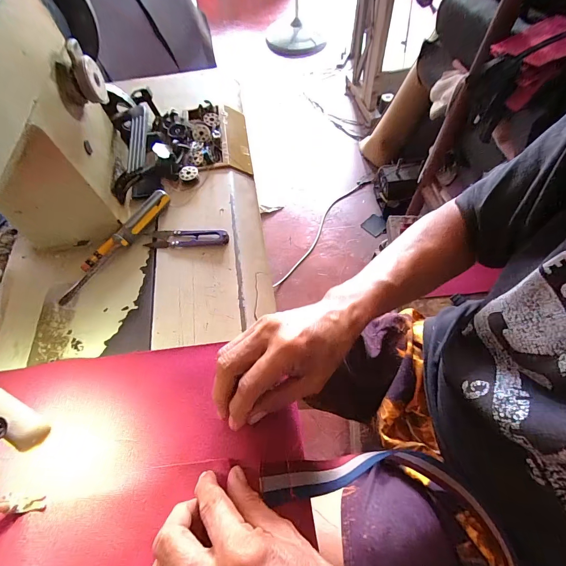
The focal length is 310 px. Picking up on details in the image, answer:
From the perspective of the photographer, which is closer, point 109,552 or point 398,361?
point 109,552

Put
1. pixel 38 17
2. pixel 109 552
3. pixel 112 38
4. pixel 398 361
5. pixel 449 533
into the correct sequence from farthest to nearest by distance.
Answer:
pixel 112 38
pixel 398 361
pixel 449 533
pixel 38 17
pixel 109 552

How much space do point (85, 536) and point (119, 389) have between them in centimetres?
10.7

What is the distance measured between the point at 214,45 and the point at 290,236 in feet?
5.314

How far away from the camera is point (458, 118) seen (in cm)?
75.1

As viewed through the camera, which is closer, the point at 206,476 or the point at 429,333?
the point at 206,476

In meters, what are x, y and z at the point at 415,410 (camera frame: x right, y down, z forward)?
(0.174, 0.167, 0.410)

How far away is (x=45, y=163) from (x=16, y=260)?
0.153 metres

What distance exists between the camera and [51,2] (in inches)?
12.51

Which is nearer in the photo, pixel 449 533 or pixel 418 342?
pixel 449 533

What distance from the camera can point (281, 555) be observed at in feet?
0.579

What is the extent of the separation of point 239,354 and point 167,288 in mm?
142

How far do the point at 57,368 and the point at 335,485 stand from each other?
0.930 feet

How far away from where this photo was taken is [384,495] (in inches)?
14.17

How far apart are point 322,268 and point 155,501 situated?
1065 millimetres

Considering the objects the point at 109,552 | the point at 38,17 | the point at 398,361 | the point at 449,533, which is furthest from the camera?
the point at 398,361

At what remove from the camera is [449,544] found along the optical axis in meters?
0.311

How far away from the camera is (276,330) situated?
9.72 inches

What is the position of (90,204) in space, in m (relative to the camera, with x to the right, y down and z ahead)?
(-0.213, -0.087, 0.346)

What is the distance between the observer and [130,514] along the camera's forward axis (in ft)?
0.783

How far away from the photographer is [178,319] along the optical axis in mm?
323

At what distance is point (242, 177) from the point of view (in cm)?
44.0

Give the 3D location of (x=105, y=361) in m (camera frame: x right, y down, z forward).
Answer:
(-0.172, 0.076, 0.303)
